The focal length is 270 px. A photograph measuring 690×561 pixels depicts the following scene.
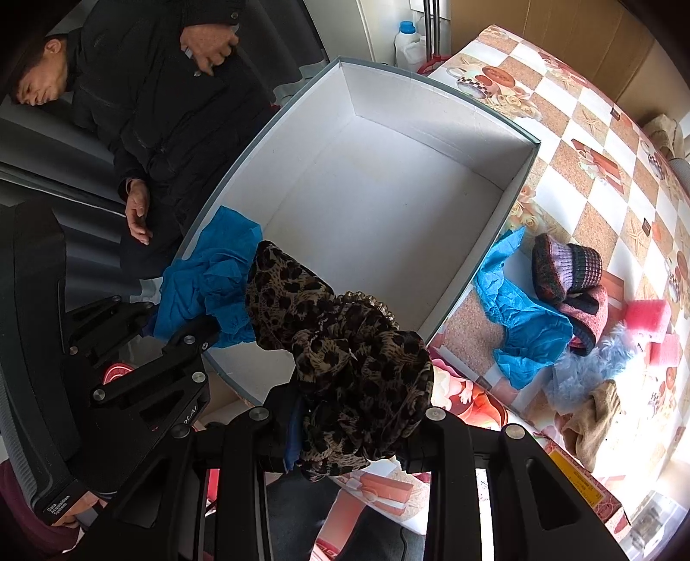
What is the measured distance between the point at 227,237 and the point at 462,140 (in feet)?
0.738

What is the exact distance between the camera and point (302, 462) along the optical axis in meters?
0.084

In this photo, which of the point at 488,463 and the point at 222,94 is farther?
the point at 222,94

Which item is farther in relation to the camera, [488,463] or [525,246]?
[525,246]

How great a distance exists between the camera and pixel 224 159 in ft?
1.371

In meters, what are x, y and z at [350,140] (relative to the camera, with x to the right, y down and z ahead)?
(0.004, -0.181, 0.274)

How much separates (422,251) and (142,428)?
0.254 metres

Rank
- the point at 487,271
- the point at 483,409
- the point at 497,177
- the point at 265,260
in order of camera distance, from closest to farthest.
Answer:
the point at 265,260 < the point at 483,409 < the point at 487,271 < the point at 497,177

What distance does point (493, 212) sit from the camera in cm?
22.8

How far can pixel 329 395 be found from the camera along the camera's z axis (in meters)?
0.090

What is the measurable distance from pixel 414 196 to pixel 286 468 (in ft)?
0.846

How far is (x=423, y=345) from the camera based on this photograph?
3.43 inches

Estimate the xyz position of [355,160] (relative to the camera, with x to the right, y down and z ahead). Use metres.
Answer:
(0.009, -0.150, 0.271)

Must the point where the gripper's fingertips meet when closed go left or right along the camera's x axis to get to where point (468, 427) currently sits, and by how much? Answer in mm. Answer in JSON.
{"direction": "right", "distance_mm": 36}

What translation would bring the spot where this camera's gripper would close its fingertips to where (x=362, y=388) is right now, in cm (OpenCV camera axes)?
(0.4, -0.4, -4.2)

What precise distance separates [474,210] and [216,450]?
0.279 meters

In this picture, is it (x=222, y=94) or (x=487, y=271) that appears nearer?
(x=487, y=271)

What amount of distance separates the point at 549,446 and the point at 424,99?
375 mm

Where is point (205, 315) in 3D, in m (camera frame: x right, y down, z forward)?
(-0.086, 0.013, 0.144)

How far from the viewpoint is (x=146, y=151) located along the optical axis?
37.9 cm

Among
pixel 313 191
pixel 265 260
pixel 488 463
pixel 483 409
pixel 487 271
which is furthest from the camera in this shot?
pixel 313 191

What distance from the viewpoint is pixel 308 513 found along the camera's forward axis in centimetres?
28.8

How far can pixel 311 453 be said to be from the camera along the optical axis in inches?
3.26

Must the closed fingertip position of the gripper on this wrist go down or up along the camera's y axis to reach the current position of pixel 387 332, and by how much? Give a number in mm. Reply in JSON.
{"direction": "up", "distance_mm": 23}

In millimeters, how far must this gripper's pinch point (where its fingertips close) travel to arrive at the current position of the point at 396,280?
141

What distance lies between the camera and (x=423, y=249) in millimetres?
249

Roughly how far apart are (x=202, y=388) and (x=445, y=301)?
0.158 meters
